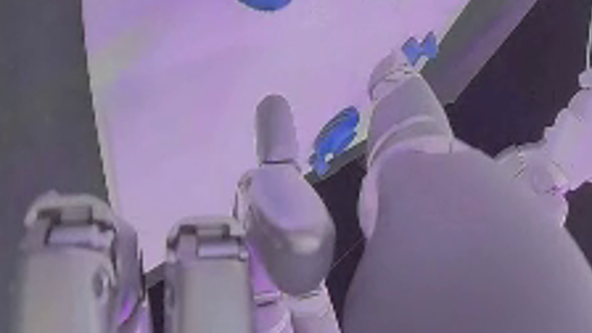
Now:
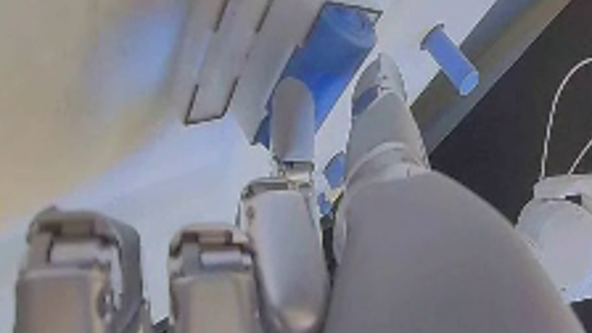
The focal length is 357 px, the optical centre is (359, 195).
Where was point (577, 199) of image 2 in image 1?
out of view
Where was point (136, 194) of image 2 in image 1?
[272, 33]
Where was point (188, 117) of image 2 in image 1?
out of view
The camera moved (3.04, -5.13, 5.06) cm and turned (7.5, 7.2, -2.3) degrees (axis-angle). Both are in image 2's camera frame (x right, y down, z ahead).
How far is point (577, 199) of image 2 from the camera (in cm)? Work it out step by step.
Match in image 1: out of view, so can't triangulate
Depth by eye ≈ 33.4 cm
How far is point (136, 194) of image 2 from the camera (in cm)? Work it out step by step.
Match in image 1: (272, 33)
Lens distortion: too large to triangulate
Depth by eye ≈ 14.5 cm
